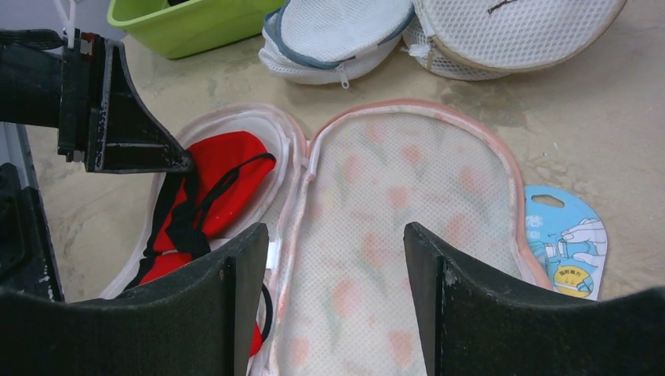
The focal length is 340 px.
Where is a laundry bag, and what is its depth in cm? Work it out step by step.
Location: (502, 35)
Edge pixels: (426, 36), (599, 36)
Size in pixels = 599 − 426 = 173 px
True size ≈ 13.1 cm
Depth = focal length × true size ÷ size in pixels = 340 × 13.1 ÷ 173 = 25.7 cm
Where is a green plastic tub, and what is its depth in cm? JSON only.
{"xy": [183, 29], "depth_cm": 44.2}
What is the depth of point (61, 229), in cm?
39.2
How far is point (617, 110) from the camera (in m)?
0.279
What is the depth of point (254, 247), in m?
0.123
